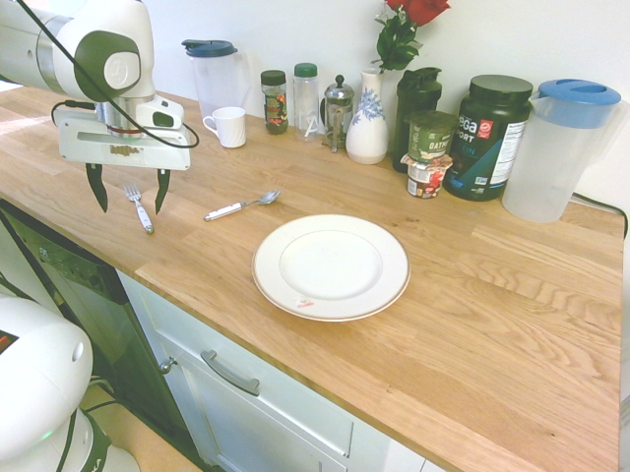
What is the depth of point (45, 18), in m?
0.459
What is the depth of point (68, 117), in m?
0.590
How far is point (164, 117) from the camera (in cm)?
60.5
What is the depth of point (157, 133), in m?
0.620
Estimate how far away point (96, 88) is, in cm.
47.9
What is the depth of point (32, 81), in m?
0.482
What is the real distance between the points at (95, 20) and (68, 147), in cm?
22.4
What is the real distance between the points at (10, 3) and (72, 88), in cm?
12.0
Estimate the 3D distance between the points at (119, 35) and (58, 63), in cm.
8.3
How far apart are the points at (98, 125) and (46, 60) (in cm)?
15.4
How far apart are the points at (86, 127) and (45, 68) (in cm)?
14.9
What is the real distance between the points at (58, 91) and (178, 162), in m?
0.203
